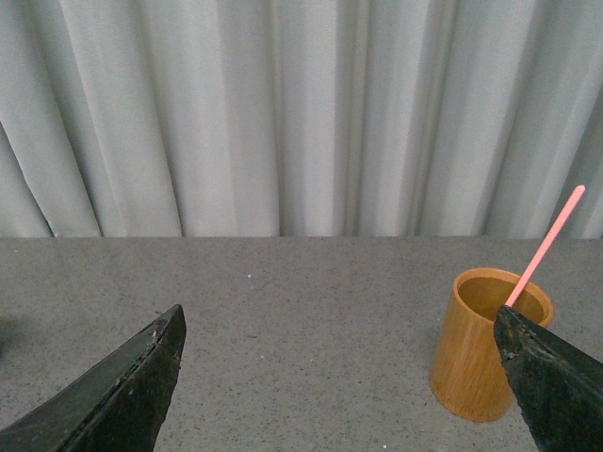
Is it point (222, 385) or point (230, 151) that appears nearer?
point (222, 385)

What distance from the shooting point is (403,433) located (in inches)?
13.91

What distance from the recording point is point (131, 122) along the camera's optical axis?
54.0 cm

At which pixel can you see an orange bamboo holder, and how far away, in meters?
[485,347], 0.315 meters

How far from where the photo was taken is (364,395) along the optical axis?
15.25 inches

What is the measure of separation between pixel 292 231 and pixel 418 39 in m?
0.36

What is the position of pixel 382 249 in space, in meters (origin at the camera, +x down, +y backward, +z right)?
(0.031, -0.623, 0.133)

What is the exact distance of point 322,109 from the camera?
554mm

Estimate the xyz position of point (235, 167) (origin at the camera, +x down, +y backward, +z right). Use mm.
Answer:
(-98, -581, -104)

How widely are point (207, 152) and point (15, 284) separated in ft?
1.12

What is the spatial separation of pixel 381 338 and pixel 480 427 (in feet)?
0.45

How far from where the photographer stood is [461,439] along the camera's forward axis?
1.141ft

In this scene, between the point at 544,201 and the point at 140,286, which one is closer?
the point at 140,286

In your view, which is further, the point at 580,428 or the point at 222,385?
the point at 222,385

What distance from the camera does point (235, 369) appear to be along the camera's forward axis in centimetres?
41.6

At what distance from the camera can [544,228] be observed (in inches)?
25.74

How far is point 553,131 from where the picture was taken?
569 mm

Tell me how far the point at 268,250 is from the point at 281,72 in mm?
277
